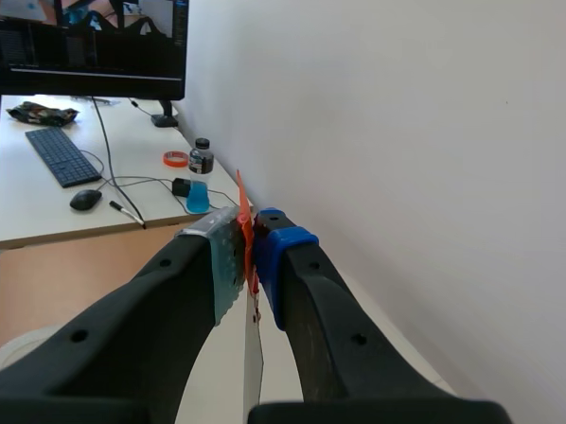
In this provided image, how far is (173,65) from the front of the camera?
132.1 centimetres

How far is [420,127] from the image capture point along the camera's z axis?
66.0 cm

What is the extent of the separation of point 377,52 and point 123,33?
90.2 centimetres

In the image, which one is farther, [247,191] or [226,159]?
[226,159]

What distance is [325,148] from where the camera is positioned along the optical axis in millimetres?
892

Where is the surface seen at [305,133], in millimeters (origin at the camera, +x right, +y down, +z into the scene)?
(57, -200, 952)

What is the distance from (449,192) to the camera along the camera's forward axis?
63.1 centimetres

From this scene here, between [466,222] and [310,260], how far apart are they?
598 mm

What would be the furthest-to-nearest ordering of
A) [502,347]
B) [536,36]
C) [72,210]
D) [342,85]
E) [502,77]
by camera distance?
1. [72,210]
2. [342,85]
3. [502,347]
4. [502,77]
5. [536,36]

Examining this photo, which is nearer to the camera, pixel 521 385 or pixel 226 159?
pixel 521 385

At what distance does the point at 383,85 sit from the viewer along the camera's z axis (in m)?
0.72

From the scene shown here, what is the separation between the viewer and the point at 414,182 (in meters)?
0.69

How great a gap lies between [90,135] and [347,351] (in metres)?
1.53

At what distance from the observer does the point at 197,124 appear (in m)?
1.58

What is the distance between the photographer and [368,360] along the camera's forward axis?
2.40 inches

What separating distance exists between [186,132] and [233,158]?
0.43 metres

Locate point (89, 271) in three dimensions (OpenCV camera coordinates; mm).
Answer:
(-447, 137, 854)

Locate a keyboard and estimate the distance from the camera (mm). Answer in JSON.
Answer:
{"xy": [64, 154], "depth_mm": 1207}
